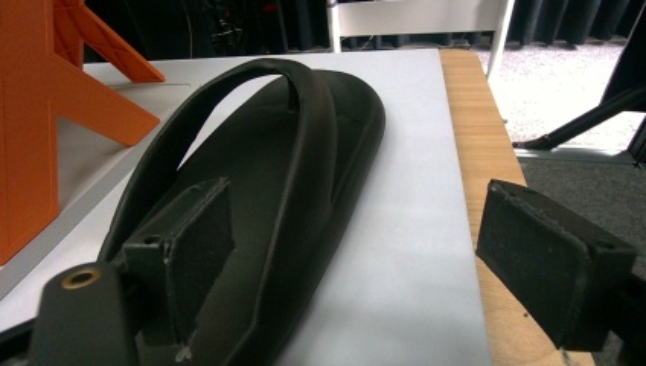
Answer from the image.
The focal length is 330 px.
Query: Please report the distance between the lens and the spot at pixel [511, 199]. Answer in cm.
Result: 8 centimeters
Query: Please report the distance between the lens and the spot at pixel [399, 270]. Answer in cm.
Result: 16 centimeters
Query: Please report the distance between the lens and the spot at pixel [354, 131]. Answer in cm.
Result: 21 centimeters
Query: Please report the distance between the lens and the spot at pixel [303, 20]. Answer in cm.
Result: 172 centimeters
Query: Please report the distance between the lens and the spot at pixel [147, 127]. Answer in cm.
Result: 26 centimeters
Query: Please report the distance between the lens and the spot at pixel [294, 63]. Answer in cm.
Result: 21 centimeters
